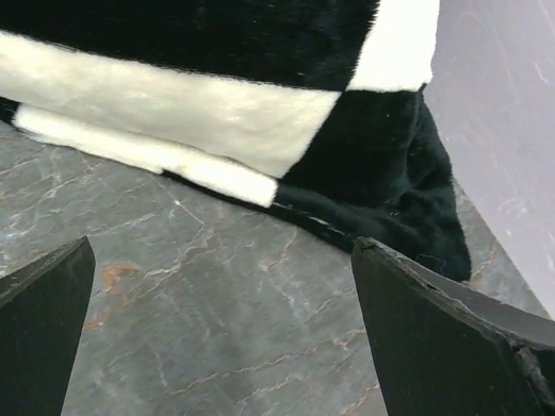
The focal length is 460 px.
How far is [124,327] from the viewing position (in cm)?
20.9

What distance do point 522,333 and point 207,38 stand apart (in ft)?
0.50

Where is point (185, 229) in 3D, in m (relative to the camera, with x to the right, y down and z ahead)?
(-0.050, 0.011, 0.247)

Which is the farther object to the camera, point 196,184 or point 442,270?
point 442,270

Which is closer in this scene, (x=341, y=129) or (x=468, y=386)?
(x=468, y=386)

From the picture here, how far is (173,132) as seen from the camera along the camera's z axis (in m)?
0.23

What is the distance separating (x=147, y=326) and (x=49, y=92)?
118mm

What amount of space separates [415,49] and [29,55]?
0.18 meters

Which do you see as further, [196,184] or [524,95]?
[524,95]

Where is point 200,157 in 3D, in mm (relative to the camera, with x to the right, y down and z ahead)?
(-43, -28, 252)

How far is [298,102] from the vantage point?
21.5cm

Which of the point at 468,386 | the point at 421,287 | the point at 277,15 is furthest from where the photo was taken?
the point at 277,15

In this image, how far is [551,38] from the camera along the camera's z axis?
0.32 meters

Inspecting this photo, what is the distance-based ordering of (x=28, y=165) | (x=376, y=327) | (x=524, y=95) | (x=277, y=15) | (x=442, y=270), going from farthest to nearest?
(x=524, y=95)
(x=442, y=270)
(x=28, y=165)
(x=277, y=15)
(x=376, y=327)

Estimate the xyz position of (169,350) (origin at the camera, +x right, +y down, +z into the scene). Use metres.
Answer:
(-0.051, 0.067, 0.213)

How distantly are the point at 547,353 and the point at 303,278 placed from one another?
19.8 centimetres

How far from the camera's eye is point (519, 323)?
8.5cm

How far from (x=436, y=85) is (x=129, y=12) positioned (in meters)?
0.29

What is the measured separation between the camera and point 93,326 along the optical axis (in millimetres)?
204

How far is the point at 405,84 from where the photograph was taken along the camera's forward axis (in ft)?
0.78

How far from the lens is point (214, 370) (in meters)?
0.22

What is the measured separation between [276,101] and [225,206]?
0.254ft

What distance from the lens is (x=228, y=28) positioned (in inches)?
7.19
